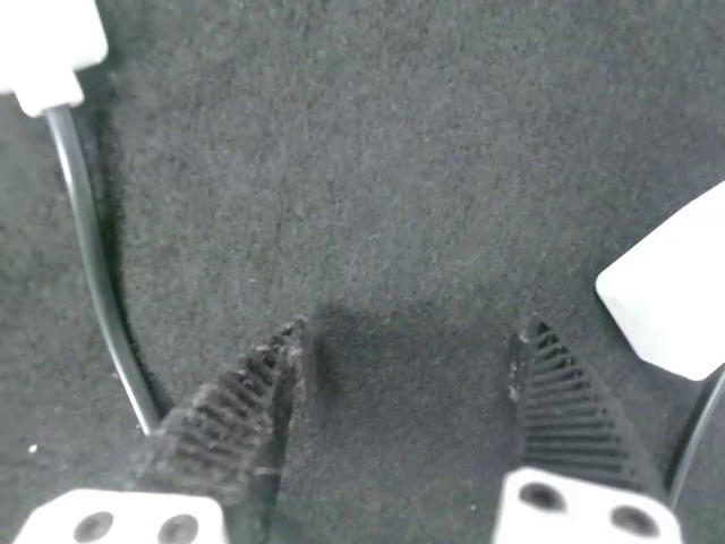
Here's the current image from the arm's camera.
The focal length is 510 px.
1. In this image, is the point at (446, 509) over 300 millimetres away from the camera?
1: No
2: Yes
1
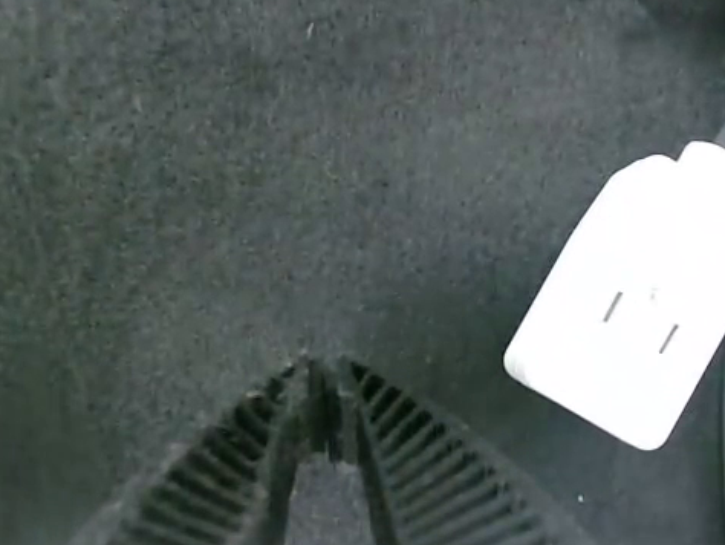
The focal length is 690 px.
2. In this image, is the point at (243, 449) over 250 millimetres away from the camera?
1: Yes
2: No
2
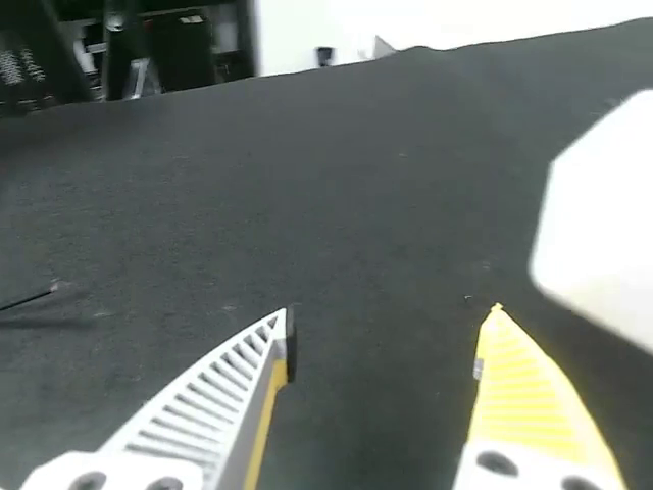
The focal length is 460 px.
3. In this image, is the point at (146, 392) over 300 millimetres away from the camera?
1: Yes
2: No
2
